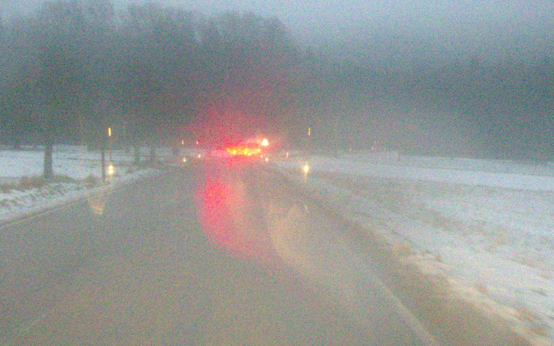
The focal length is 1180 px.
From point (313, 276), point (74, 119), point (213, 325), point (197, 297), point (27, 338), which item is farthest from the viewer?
point (74, 119)

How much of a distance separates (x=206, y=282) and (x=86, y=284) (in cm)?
135

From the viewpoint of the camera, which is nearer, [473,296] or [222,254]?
[473,296]

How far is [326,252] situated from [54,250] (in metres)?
3.95

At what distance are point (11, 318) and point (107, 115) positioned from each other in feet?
144

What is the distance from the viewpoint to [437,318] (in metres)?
10.6

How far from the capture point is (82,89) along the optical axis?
53691 mm

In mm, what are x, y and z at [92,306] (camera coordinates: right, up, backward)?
(-1816, -1302, -11598)

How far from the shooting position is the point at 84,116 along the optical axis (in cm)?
5369

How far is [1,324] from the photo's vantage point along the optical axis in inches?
405

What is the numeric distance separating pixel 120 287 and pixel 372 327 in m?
3.89

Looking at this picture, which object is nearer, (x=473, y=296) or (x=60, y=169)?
(x=473, y=296)

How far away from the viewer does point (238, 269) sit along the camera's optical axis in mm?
15031

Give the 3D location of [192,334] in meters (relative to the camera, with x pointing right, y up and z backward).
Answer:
(-0.70, -1.31, -9.67)

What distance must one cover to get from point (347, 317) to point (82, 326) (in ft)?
7.93

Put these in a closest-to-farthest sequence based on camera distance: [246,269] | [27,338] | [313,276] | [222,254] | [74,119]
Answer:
1. [27,338]
2. [313,276]
3. [246,269]
4. [222,254]
5. [74,119]

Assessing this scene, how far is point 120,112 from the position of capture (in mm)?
48350

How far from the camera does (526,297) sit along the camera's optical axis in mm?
12988

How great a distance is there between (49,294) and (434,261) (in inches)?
237

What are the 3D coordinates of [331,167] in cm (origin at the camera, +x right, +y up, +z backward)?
(224, 24, -4846)

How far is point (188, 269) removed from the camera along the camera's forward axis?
14.6 m

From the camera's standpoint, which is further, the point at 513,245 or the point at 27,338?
the point at 513,245

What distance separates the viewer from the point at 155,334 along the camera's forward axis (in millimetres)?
9614
